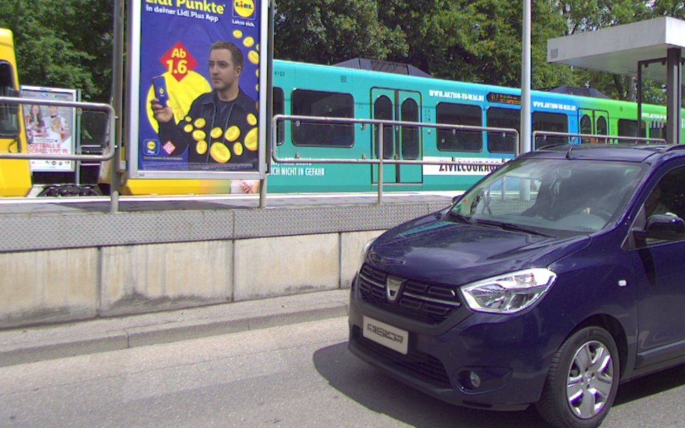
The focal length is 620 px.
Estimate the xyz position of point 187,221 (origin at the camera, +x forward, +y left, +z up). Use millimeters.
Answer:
(5622, 1400, -58)

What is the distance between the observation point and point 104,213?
5240mm

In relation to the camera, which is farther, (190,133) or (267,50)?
(267,50)

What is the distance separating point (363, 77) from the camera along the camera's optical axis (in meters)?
13.3

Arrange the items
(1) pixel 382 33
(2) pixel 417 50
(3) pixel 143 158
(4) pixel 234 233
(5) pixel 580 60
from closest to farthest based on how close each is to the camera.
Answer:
(3) pixel 143 158 → (4) pixel 234 233 → (5) pixel 580 60 → (1) pixel 382 33 → (2) pixel 417 50

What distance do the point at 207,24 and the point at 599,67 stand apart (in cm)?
946

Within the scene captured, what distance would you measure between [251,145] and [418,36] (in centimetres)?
1627

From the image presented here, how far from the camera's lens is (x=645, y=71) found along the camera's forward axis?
1282cm

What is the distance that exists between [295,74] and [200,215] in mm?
7247

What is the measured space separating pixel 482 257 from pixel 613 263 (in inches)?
31.6

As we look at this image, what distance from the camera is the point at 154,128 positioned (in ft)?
18.0

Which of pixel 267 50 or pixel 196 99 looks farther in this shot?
pixel 267 50

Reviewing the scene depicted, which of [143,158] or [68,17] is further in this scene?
[68,17]

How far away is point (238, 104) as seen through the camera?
590 cm

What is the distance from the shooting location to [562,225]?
4202 millimetres

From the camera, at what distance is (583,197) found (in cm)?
560

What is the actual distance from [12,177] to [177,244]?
566 centimetres

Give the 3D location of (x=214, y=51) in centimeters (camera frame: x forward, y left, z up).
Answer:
(571, 120, 146)

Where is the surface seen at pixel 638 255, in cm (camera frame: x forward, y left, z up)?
(375, -179, -24)

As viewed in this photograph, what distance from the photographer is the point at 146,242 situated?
5.45 metres

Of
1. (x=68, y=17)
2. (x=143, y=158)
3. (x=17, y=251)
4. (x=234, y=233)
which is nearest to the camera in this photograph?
(x=17, y=251)

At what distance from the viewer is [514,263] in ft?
13.0

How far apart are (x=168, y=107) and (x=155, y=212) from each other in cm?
90
